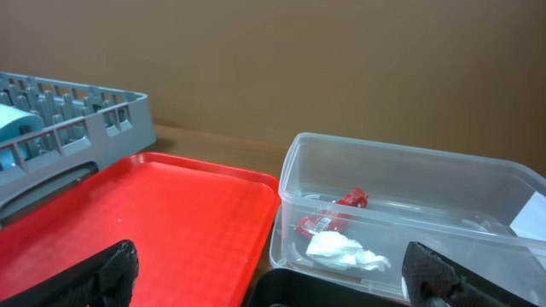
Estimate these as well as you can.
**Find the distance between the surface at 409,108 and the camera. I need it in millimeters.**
548 millimeters.

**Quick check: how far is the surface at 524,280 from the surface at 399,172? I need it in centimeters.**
18.7 centimeters.

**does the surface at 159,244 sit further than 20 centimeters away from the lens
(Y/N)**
Y.

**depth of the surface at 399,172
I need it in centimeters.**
41.4 centimeters.

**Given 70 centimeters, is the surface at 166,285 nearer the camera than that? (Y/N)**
Y.

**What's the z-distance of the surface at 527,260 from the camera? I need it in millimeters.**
243 millimeters.

